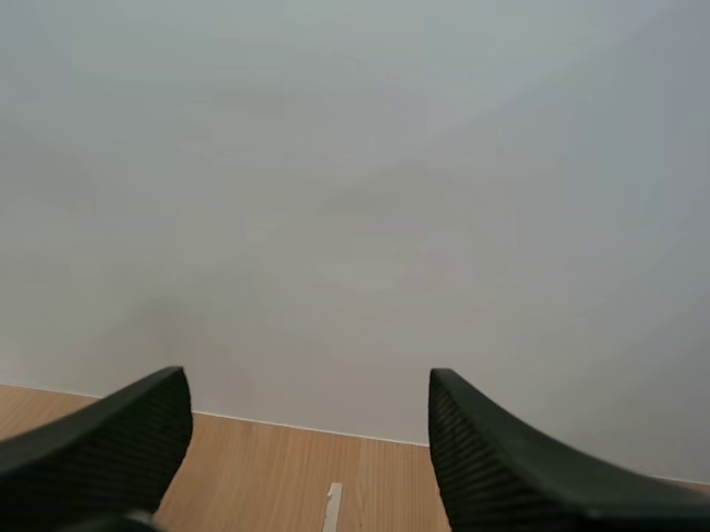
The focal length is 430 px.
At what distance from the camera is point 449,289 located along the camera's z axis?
35.1 centimetres

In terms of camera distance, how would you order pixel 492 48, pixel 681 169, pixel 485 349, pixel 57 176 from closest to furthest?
pixel 492 48, pixel 681 169, pixel 57 176, pixel 485 349

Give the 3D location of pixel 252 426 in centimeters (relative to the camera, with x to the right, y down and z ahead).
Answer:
(-12.3, 18.2, 49.9)

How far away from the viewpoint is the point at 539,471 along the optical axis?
0.06 meters

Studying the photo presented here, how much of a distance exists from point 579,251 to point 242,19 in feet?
0.90

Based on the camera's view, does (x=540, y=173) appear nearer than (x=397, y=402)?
Yes

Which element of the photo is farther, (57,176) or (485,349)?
(485,349)

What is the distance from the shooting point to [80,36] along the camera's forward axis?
0.861ft

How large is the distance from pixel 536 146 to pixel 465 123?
0.160ft

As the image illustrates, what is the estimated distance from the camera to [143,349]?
448 millimetres

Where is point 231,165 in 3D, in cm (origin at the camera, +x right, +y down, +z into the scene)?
(-9.0, -7.5, 30.7)

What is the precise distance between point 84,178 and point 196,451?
30.6 centimetres

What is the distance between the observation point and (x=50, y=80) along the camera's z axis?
28.2 cm

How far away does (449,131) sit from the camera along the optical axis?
10.81 inches

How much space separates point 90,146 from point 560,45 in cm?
31.8

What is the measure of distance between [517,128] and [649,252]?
0.14m

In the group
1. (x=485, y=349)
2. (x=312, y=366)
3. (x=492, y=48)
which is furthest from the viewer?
(x=312, y=366)

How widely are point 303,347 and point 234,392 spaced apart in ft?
0.40

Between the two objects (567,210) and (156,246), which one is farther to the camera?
(156,246)

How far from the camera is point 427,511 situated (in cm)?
43.0

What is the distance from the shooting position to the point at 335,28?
24.6cm

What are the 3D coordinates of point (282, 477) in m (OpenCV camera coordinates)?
(-0.079, 0.218, 0.451)

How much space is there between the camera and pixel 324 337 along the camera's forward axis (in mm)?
403
